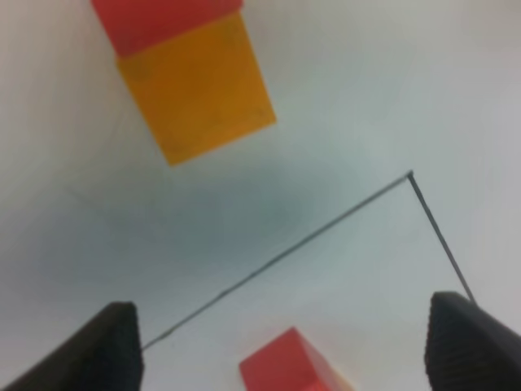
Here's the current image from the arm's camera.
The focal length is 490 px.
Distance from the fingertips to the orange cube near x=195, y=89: 8 cm.
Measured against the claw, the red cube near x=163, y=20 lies left.
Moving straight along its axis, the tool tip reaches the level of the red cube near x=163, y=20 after 5 cm.
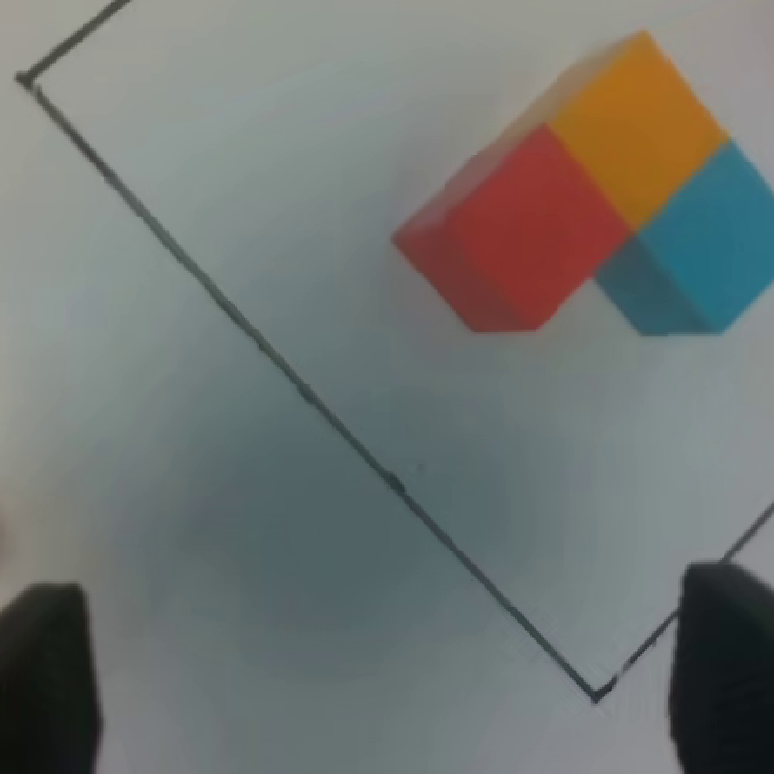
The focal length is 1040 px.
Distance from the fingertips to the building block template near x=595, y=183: 18 cm.
